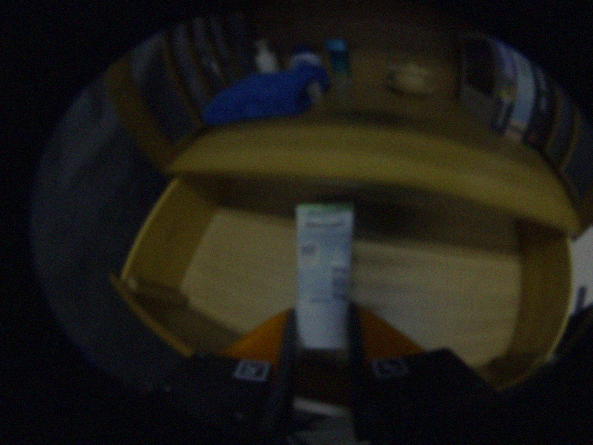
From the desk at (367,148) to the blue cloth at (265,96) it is 17.7 centimetres.
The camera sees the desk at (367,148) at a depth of 18.7 centimetres.
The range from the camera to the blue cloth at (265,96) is 23.4 centimetres.
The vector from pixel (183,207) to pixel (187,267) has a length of 10.7 centimetres.
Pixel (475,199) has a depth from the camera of 12.5 centimetres.
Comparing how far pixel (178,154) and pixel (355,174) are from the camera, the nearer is pixel (355,174).
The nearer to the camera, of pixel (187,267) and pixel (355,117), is pixel (355,117).
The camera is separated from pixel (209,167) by 21.9 centimetres.
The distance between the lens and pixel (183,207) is 25.9 centimetres.
